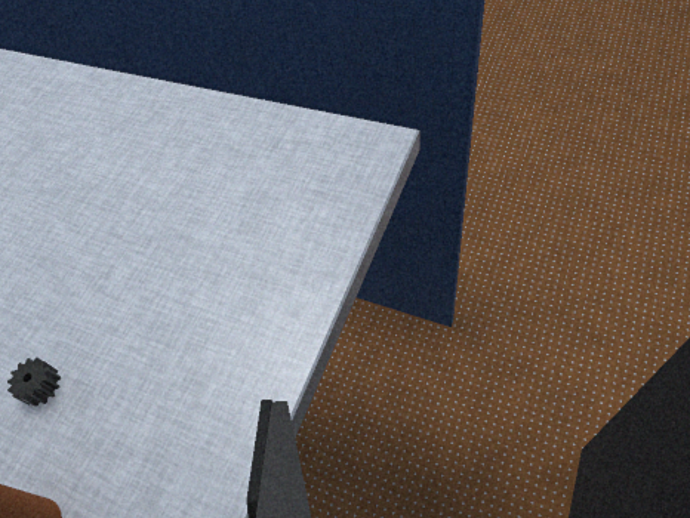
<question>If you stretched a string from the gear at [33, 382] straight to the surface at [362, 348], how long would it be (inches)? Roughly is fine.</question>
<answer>36 inches.</answer>
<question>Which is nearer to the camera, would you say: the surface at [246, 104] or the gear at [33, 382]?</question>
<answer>The gear at [33, 382].</answer>
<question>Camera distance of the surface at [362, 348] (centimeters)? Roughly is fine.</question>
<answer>128 centimeters.</answer>
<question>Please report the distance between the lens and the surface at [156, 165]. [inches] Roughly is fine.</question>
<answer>22 inches.</answer>
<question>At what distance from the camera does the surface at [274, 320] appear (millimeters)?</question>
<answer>445 millimeters.</answer>
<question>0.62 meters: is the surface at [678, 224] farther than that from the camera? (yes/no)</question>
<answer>Yes.</answer>
